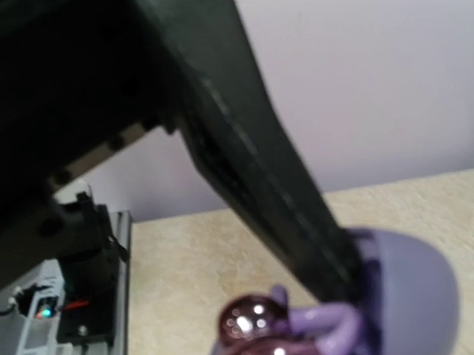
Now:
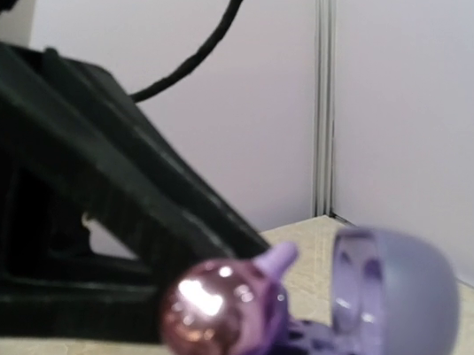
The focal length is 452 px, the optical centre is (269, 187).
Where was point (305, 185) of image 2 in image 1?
[473, 132]
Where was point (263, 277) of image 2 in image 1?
on the gripper
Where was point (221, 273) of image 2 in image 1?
on the gripper
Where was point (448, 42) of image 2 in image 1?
out of view
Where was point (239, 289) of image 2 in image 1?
moved
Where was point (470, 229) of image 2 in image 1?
out of view
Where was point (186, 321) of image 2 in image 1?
moved
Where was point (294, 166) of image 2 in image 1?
[465, 111]
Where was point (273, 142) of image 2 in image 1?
[445, 82]
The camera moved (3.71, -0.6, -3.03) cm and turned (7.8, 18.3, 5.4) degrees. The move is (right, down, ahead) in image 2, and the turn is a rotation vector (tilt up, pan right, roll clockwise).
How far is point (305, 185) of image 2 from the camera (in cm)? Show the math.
In image 1: (473, 132)
Lens distortion: too large to triangulate
Depth by eye: about 102.0 cm
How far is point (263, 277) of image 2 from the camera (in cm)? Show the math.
In image 1: it moves with the camera, so can't triangulate
Depth by eye: about 6.9 cm
